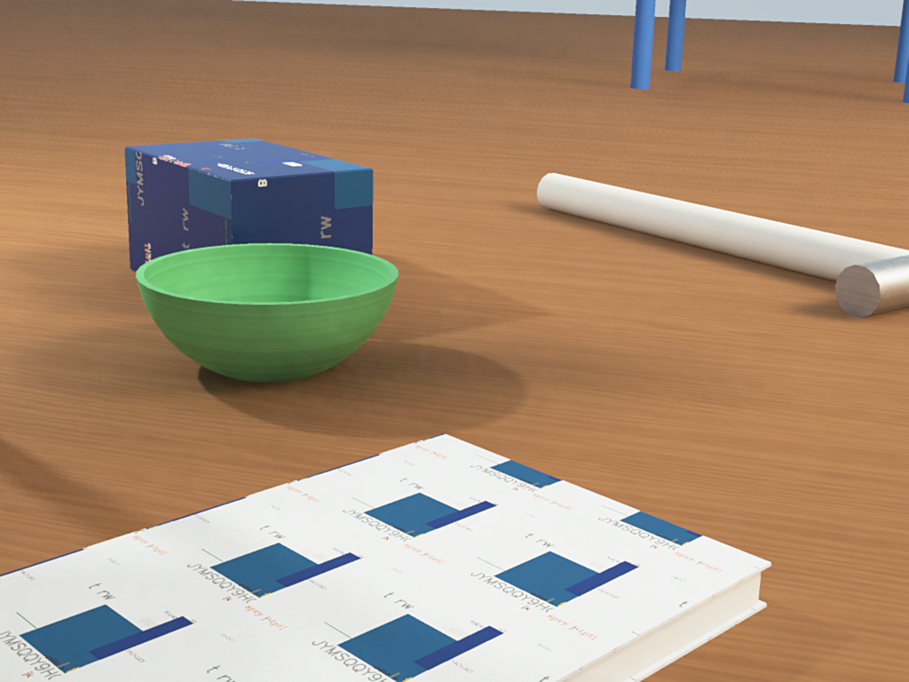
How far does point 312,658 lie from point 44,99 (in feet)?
4.364

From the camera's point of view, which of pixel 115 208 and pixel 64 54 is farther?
pixel 64 54

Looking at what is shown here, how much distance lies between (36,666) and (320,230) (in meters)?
0.355

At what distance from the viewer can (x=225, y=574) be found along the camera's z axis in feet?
1.050

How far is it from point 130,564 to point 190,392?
6.91 inches

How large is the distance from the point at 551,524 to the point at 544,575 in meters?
0.032

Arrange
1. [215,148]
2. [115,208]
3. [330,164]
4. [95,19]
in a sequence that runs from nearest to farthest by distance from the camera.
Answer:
[330,164] → [215,148] → [115,208] → [95,19]

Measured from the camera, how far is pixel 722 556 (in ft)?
1.110

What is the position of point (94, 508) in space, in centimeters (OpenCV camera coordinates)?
(-11.1, 5.2, 38.8)

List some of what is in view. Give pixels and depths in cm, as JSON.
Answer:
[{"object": "box", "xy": [242, 198], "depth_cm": 57.8}]

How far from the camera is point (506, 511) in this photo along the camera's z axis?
36.3 centimetres

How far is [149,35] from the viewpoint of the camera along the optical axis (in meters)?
2.765

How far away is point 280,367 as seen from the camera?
49.2 centimetres

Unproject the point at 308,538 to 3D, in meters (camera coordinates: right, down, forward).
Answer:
(-0.040, 0.054, 0.342)

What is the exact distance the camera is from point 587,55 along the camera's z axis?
251.9 cm

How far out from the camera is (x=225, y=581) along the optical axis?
1.040 ft

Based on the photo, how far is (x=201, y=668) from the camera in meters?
0.278

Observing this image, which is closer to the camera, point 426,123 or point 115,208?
point 115,208
